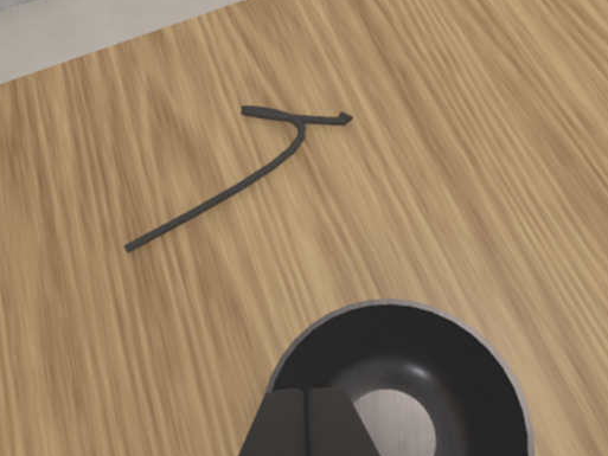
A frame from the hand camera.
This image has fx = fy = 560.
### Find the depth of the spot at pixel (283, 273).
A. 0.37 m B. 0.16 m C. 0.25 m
A

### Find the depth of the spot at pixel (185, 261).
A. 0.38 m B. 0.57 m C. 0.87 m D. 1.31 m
A

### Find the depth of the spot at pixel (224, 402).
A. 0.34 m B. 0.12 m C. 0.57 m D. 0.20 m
A

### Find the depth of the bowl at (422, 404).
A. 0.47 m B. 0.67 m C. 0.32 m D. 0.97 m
C

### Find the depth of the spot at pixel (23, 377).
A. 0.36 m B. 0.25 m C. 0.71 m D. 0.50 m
A

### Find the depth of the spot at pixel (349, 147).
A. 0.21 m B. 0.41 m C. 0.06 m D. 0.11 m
B

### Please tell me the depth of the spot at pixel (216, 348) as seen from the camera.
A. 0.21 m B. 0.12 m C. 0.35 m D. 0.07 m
C

